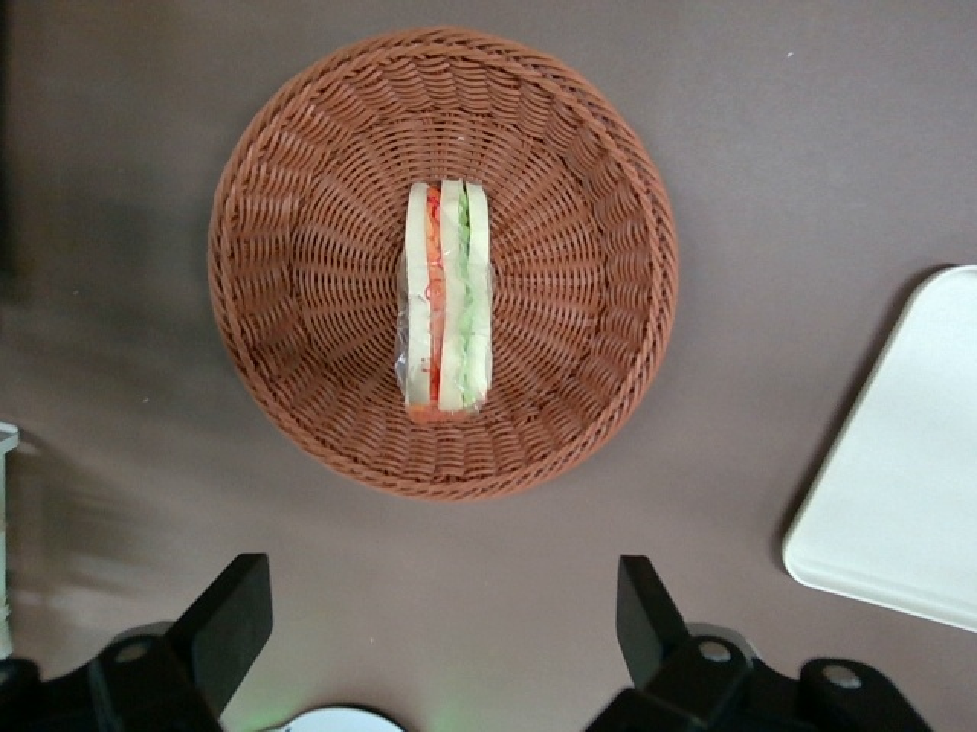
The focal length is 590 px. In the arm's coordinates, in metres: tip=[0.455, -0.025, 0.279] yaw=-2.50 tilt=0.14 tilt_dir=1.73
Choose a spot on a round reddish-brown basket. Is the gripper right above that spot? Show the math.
Round reddish-brown basket: at (292, 231)
Going straight down, the gripper lands at: (487, 385)
Error right in the picture ≈ -0.140 m
Error up in the picture ≈ 0.077 m
Picture right, in the arm's axes = (cos(yaw), sin(yaw)) = (cos(-2.50), sin(-2.50)) = (-0.801, -0.598)
Picture up, in the arm's axes = (-sin(yaw), cos(yaw)) = (0.598, -0.801)
Move = error right · picture right + error up · picture up = -0.140 · (-0.801, -0.598) + 0.077 · (0.598, -0.801) = (0.158, 0.022) m
New position = tip + move = (0.455, -0.025) + (0.158, 0.022) = (0.613, -0.003) m
Distance to move = √(0.158² + 0.022²) = 0.160 m
Lined up (within 0.02 m)? 0.160 ≥ 0.02, so no
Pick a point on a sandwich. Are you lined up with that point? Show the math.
Sandwich: at (446, 298)
Going straight down, the gripper lands at: (487, 385)
Error right in the picture ≈ -0.024 m
Error up in the picture ≈ 0.043 m
Picture right, in the arm's axes = (cos(yaw), sin(yaw)) = (cos(-2.50), sin(-2.50)) = (-0.801, -0.598)
Picture up, in the arm's axes = (-sin(yaw), cos(yaw)) = (0.598, -0.801)
Move = error right · picture right + error up · picture up = -0.024 · (-0.801, -0.598) + 0.043 · (0.598, -0.801) = (0.045, -0.020) m
New position = tip + move = (0.455, -0.025) + (0.045, -0.020) = (0.500, -0.045) m
Distance to move = √(0.045² + (-0.020)²) = 0.049 m
Lined up (within 0.02 m)? 0.049 ≥ 0.02, so no
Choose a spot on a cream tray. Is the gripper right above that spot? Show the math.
Cream tray: at (916, 456)
Going straight down, the gripper lands at: (487, 385)
Error right in the picture ≈ 0.313 m
Error up in the picture ≈ -0.091 m
Picture right, in the arm's axes = (cos(yaw), sin(yaw)) = (cos(-2.50), sin(-2.50)) = (-0.801, -0.598)
Picture up, in the arm's axes = (-sin(yaw), cos(yaw)) = (0.598, -0.801)
Move = error right · picture right + error up · picture up = 0.313 · (-0.801, -0.598) + (-0.091) · (0.598, -0.801) = (-0.305, -0.114) m
New position = tip + move = (0.455, -0.025) + (-0.305, -0.114) = (0.150, -0.139) m
Distance to move = √((-0.305)² + (-0.114)²) = 0.326 m
Lined up (within 0.02 m)? 0.326 ≥ 0.02, so no
